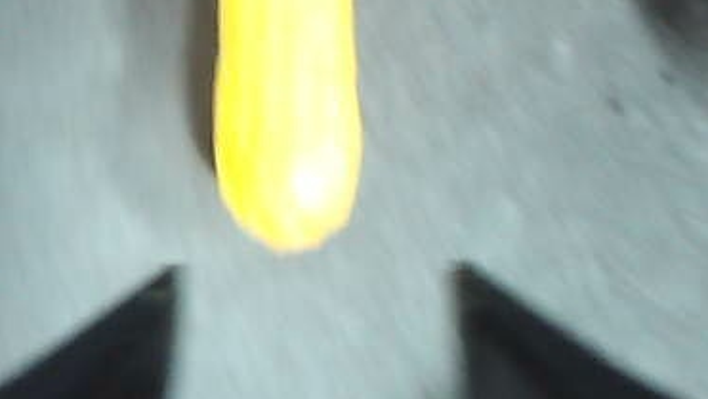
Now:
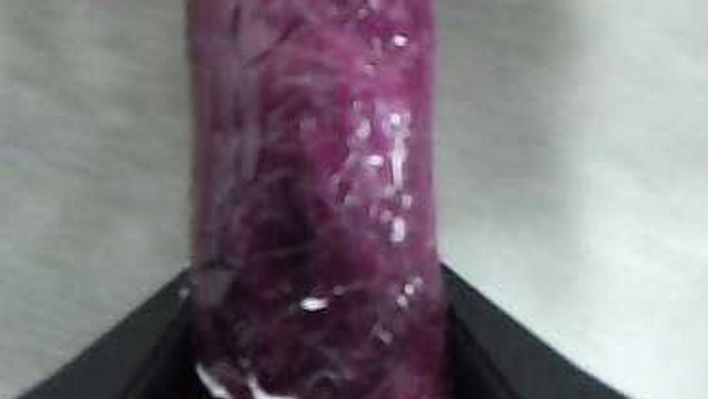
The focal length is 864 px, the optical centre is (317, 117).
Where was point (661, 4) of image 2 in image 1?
[44, 97]
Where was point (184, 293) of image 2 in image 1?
on the gripper
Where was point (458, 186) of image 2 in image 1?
out of view
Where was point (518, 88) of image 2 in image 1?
out of view
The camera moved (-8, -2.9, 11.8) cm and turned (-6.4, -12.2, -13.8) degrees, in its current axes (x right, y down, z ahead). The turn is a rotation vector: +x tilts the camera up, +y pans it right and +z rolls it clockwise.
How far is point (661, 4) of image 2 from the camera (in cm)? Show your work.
Same point in image 1: (44, 97)
Lens distortion: small
Without the rotation = (44, 97) rotated by (6.4, 12.2, 13.8) degrees = (256, -38)
Parallax in x = 256 - 661 = -405 px
Pixels from centre = 256 - 317 = -61 px
Depth = (focal length * move right - pixels from centre * move ahead) / parallax = (864 * (-8) - (-61) * 11.8) / (-405) = (-6912 - (-719.8)) / (-405) = -6192.2 / (-405) = 15.3 cm
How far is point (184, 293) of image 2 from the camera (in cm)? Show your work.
Same point in image 1: it moves with the camera, so can't triangulate
Depth: about 11.7 cm
